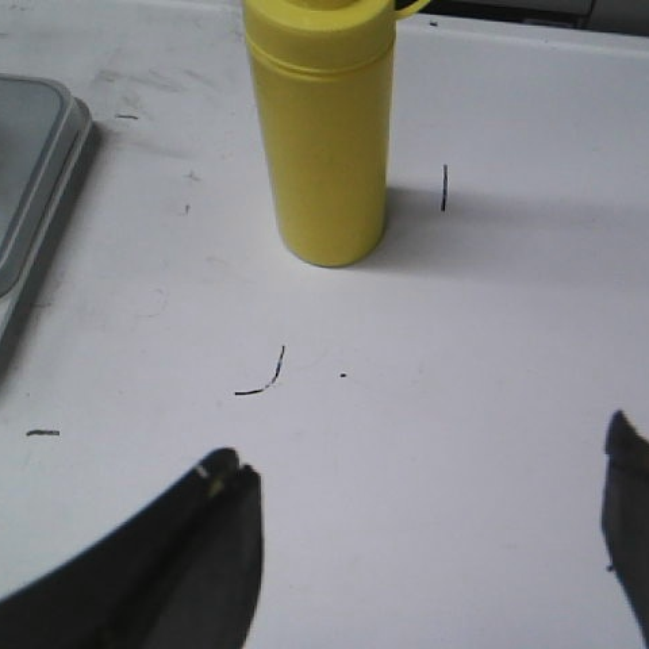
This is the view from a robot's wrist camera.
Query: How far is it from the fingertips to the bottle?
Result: 19.6 centimeters.
